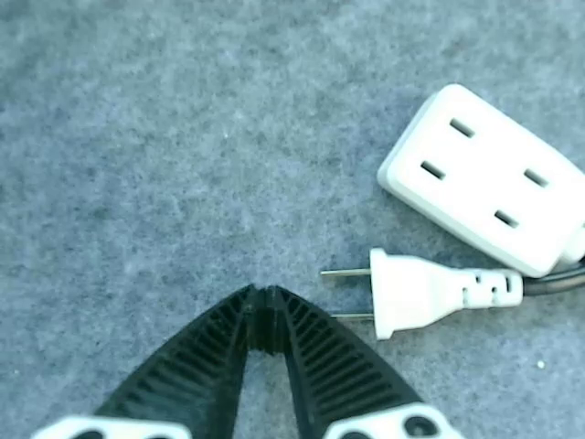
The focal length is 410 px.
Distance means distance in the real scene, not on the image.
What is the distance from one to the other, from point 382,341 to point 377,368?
34mm

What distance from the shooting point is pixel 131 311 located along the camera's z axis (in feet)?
0.404

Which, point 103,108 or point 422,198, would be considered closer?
point 422,198

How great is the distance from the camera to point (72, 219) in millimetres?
123

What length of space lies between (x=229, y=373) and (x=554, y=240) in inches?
3.26

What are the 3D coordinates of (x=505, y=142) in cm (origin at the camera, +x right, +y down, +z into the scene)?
(4.9, -1.9, 10.0)

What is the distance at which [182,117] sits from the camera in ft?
0.396

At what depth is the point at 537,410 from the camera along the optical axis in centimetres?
11.8

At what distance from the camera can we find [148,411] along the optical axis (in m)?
0.076

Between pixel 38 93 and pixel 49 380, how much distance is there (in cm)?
8.6

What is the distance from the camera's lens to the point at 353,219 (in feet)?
0.392

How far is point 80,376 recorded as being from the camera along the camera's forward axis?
0.124 meters

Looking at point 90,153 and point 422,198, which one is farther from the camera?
point 90,153

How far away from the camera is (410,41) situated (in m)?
0.117

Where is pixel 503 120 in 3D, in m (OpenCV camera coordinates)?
(0.049, -0.024, 0.101)

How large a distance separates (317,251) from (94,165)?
0.231 feet

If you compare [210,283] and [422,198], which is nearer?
[422,198]

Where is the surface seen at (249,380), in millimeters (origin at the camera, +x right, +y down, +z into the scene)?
(-16, 47, 122)

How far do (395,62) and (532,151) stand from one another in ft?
0.145

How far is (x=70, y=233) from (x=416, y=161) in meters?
0.101

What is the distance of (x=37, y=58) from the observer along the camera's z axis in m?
0.122
